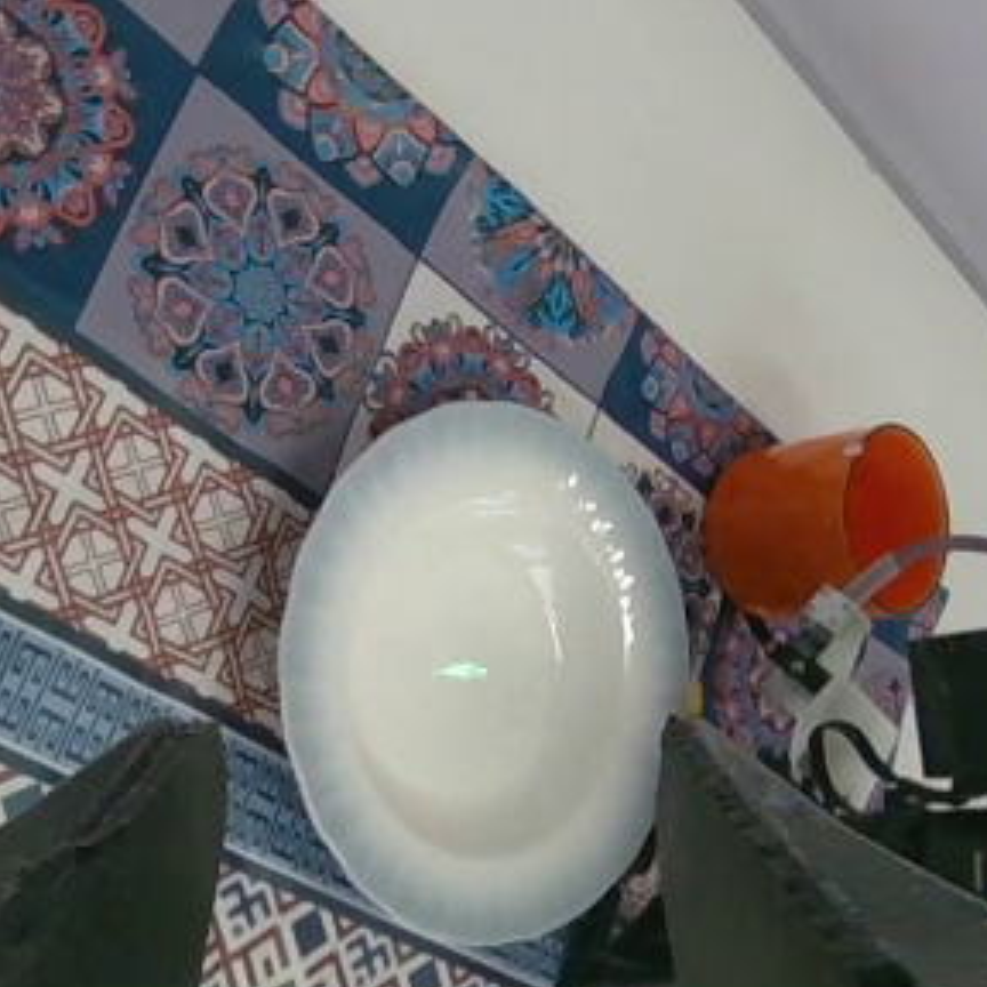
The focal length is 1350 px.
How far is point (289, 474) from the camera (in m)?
0.510
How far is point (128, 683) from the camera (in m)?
0.464
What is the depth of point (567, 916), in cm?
53.6
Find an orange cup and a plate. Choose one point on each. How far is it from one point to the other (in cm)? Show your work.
Orange cup: pixel (800, 512), depth ≈ 60.7 cm
Plate: pixel (481, 632), depth ≈ 55.3 cm
Gap across the image ≈ 15.5 cm
Depth gap = 60.7 - 55.3 = 5.4 cm
Distance = sqrt(gap across the image^2 + depth gap^2) = sqrt(15.5^2 + 5.4^2) = 16.4 cm
